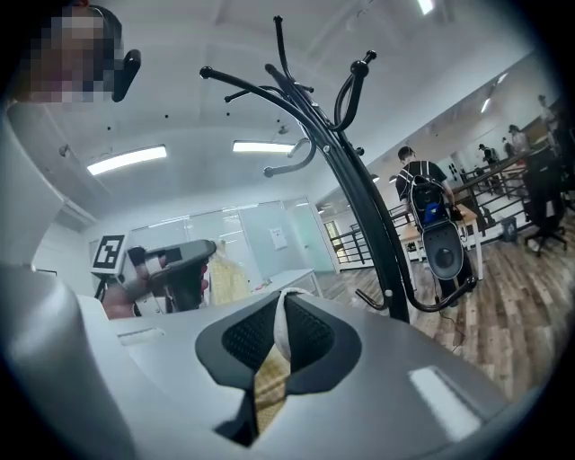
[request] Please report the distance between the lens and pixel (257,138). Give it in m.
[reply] 2.549 m
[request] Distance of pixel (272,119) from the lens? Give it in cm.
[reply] 230.4 cm
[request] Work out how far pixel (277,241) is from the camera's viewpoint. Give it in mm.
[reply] 2902 mm
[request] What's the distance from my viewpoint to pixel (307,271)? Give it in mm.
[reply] 1955 mm
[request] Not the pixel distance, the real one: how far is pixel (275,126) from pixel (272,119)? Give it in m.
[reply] 0.164 m
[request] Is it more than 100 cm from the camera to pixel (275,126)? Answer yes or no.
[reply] Yes
